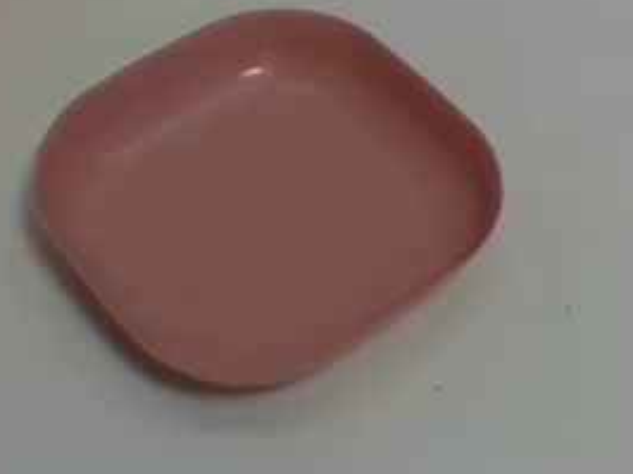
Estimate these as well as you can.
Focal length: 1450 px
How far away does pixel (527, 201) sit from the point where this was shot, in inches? 19.7in
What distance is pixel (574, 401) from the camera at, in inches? 17.7in
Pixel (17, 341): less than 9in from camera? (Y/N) N
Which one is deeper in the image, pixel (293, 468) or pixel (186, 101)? pixel (186, 101)
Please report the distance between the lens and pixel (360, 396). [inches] 17.6in
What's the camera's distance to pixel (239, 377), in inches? 17.6in
